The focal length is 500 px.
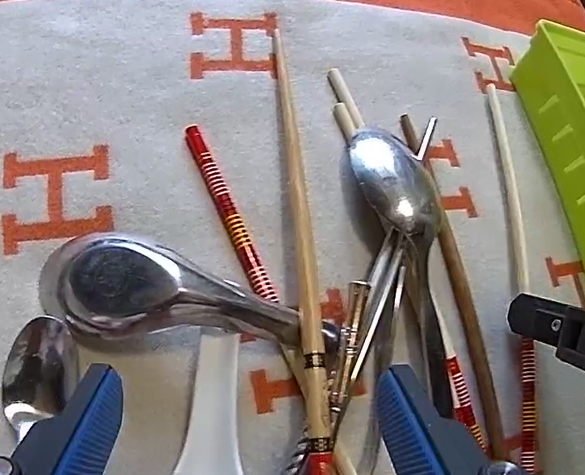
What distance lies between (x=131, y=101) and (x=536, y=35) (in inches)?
9.32

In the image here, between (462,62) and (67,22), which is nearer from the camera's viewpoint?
(67,22)

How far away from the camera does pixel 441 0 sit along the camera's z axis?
0.303 metres

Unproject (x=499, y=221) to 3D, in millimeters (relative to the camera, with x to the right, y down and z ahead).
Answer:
(110, -9, 245)

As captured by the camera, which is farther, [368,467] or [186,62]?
[186,62]

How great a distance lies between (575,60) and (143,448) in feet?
1.159

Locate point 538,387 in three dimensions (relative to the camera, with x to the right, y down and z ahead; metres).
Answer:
(0.125, 0.073, 0.219)

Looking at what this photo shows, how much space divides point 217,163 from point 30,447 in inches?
5.82

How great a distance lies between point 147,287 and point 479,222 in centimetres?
16.7

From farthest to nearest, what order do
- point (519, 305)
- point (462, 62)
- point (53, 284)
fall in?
1. point (462, 62)
2. point (519, 305)
3. point (53, 284)

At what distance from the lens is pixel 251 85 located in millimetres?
227

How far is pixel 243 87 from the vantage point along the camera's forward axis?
0.739 feet

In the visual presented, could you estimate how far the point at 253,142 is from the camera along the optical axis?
0.216 m

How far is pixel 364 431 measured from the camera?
0.605 ft

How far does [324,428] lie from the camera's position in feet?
0.538

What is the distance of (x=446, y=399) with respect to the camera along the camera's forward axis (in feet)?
0.640

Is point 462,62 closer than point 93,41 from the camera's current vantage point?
No

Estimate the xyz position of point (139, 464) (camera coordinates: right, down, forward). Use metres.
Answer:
(-0.053, 0.080, 0.156)

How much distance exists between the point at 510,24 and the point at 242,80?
22.8 centimetres

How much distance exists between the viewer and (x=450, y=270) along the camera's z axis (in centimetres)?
22.4

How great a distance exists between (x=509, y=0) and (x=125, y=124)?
316mm

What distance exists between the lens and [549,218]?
0.260 metres

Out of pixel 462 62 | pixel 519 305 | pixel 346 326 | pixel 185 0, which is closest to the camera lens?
pixel 346 326
